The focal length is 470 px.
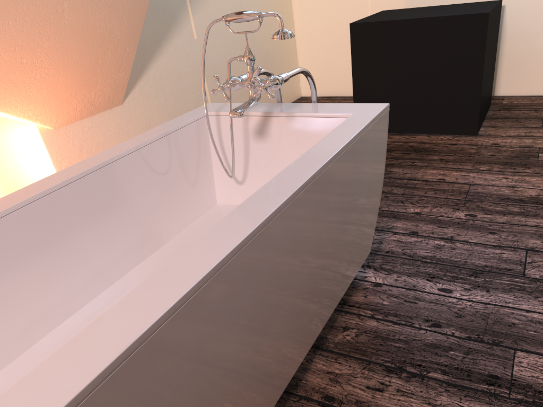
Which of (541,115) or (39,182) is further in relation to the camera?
(541,115)

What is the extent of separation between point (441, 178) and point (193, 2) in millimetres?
2066

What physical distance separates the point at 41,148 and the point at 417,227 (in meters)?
1.92

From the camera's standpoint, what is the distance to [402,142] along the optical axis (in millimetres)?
3277

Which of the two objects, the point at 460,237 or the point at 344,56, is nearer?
the point at 460,237

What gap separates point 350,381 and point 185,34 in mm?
2650

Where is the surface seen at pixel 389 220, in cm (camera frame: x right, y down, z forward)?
(58, -1, 229)

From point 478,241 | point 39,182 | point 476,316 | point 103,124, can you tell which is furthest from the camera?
point 103,124

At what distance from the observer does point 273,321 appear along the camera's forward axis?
112 cm

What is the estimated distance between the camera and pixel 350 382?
4.73ft

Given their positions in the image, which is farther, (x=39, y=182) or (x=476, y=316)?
(x=476, y=316)

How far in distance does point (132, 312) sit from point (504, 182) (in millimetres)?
2320

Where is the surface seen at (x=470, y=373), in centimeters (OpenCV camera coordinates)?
(60, 46, 142)

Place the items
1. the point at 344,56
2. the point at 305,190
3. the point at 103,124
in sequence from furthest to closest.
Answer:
the point at 344,56 > the point at 103,124 > the point at 305,190

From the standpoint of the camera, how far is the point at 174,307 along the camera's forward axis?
30.0 inches

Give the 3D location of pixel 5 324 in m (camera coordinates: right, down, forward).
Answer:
(-0.71, 0.27, 1.25)

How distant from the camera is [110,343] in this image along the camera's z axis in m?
0.69

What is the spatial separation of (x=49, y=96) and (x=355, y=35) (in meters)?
2.06

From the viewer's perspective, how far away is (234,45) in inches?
147

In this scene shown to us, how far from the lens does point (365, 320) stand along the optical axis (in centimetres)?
167

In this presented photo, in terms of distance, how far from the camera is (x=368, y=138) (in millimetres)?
1540

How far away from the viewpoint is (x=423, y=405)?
1340mm

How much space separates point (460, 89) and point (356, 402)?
2.45 meters
